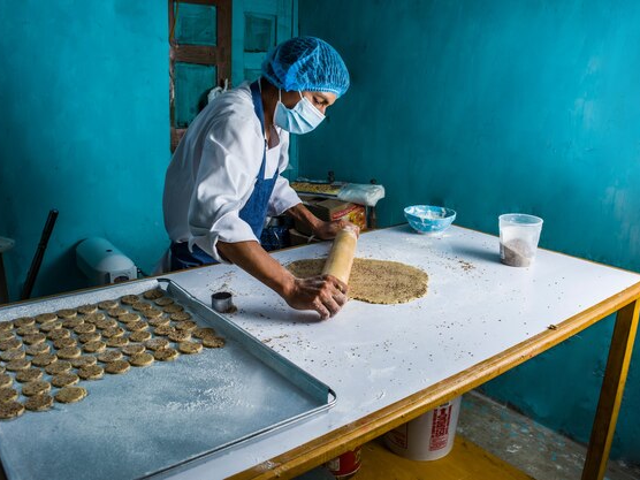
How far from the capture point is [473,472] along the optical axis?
2.28 meters

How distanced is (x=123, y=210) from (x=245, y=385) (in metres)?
2.48

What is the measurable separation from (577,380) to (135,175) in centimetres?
287

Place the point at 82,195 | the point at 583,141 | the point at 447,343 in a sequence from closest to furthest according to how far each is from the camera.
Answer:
the point at 447,343, the point at 583,141, the point at 82,195

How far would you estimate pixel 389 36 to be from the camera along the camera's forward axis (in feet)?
12.5

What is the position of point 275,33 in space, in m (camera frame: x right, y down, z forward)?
(-0.35, -1.64, 4.38)

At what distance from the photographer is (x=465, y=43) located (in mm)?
3325

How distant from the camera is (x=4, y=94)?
295cm

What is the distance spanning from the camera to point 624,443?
2826 mm

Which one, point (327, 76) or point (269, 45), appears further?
point (269, 45)

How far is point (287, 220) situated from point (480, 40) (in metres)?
1.77

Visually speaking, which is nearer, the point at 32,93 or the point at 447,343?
the point at 447,343

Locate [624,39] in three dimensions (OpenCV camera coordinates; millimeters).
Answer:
(1441, -948, 2578)

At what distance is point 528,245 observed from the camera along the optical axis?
7.00ft

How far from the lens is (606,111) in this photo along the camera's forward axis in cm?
268

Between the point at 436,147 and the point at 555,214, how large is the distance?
93 centimetres

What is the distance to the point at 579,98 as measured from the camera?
278 centimetres

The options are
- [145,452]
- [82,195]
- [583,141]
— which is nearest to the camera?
[145,452]

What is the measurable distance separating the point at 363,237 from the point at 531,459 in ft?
5.00

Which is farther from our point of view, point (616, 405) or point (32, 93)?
point (32, 93)

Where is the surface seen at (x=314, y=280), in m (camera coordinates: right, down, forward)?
(-0.02, 0.12, 1.65)

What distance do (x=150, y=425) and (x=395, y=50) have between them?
3.27 metres

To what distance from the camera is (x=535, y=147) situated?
3.00 metres
